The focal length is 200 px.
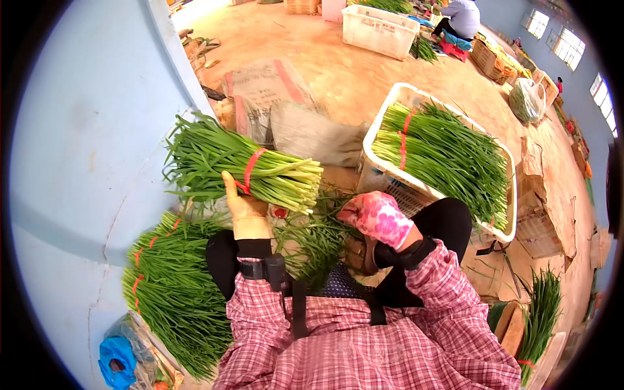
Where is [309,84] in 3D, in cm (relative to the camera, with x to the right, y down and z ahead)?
(-4.9, -64.6, 113.9)

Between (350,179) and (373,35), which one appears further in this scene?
(373,35)

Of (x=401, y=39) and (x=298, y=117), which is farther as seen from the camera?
(x=401, y=39)

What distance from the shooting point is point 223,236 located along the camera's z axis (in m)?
0.392

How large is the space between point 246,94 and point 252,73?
0.616ft

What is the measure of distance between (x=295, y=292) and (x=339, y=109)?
1.036 metres

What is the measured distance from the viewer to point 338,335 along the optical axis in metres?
0.264

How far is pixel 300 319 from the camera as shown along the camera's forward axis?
0.334 metres

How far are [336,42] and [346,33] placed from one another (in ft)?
0.438

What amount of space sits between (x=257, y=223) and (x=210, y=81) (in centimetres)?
145.4

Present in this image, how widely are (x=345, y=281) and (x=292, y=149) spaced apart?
629mm

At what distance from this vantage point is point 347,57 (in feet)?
4.597

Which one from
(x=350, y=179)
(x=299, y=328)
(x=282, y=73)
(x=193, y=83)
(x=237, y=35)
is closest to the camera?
(x=299, y=328)

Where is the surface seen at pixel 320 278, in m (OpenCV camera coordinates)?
(0.014, 0.352, 0.729)

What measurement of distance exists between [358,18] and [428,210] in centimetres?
166.7

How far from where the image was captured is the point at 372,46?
1.460 meters

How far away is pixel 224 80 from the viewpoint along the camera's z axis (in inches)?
42.27

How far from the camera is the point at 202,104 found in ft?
2.317

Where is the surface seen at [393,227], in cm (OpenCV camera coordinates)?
(12.1, 6.2, 29.9)

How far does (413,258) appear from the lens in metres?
0.282

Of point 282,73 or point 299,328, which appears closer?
point 299,328

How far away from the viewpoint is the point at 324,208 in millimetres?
824

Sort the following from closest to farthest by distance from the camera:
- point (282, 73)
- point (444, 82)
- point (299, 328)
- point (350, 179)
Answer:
point (299, 328)
point (350, 179)
point (282, 73)
point (444, 82)
